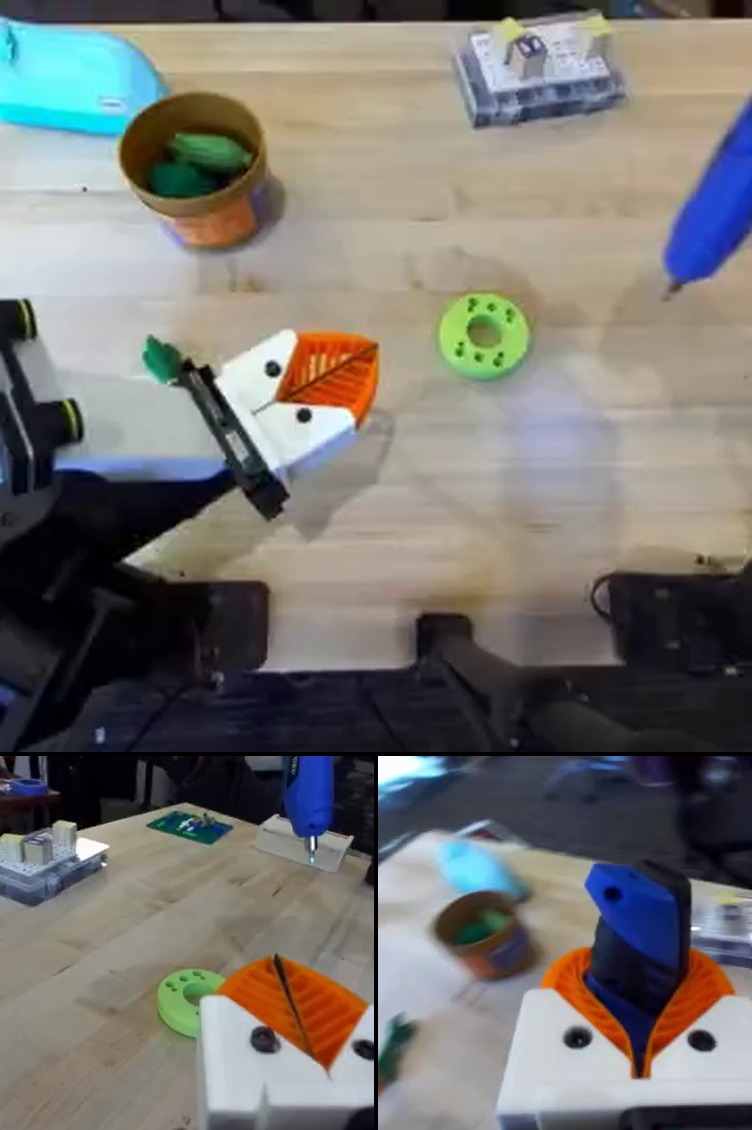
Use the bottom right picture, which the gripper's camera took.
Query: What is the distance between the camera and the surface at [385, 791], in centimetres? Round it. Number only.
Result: 414
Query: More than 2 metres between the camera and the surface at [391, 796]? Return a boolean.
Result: true
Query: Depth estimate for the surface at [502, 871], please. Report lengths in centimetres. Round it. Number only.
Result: 79
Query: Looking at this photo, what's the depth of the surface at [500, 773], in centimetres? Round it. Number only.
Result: 410
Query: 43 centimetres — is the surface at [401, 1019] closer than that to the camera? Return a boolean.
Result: false
